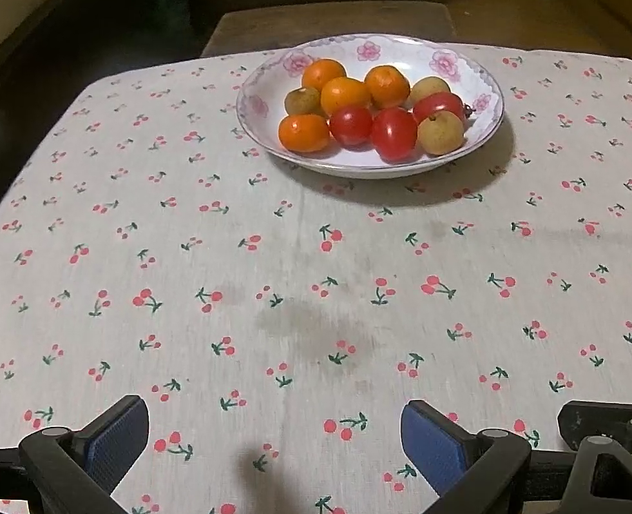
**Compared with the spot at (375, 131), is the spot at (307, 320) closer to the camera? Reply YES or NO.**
YES

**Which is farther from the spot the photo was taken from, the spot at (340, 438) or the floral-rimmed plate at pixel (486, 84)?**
The floral-rimmed plate at pixel (486, 84)

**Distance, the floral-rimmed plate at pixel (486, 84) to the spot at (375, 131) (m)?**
Approx. 0.102m

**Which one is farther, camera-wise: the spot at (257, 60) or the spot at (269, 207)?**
The spot at (257, 60)

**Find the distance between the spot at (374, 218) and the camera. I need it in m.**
Approx. 0.287m

